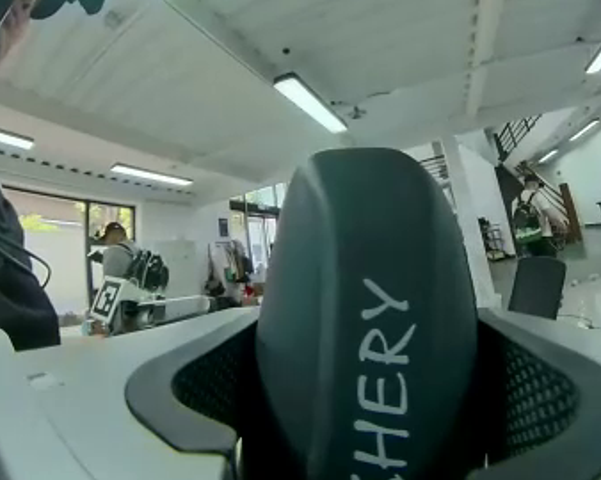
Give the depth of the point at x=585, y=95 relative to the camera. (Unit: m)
2.18 metres

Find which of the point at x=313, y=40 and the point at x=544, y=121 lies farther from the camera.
the point at x=544, y=121

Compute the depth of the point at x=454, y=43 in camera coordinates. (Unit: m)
1.76 metres

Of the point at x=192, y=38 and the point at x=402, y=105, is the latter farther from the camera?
yes

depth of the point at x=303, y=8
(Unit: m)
1.46 metres

